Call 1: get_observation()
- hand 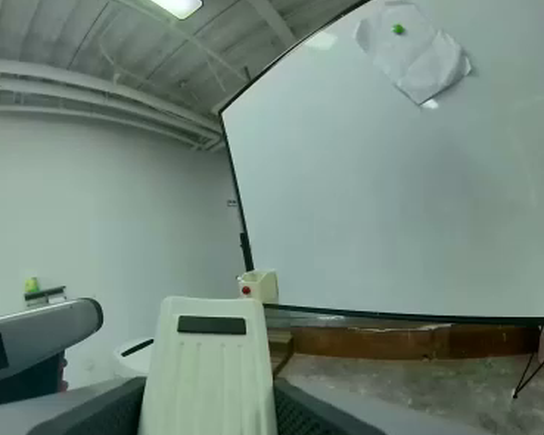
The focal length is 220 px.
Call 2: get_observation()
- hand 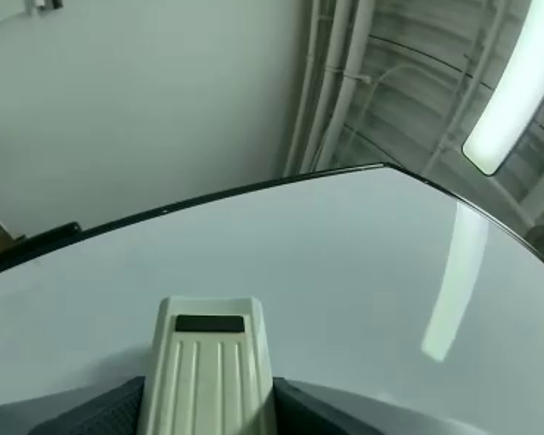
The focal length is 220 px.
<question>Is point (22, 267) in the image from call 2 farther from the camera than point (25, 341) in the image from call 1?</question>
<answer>yes</answer>
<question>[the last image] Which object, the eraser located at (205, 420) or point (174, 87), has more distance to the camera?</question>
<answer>point (174, 87)</answer>
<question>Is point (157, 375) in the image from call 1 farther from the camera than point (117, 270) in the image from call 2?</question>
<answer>no</answer>
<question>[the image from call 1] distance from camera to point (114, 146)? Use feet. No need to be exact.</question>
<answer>approximately 6 ft</answer>
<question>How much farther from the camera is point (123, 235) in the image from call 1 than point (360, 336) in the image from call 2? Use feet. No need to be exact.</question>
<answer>5 ft</answer>
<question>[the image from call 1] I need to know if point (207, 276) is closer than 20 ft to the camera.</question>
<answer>yes</answer>
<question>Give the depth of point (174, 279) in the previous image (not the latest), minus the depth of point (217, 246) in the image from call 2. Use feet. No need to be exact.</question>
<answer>6 ft</answer>
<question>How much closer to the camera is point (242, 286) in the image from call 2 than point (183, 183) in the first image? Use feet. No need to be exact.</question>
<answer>8 ft</answer>
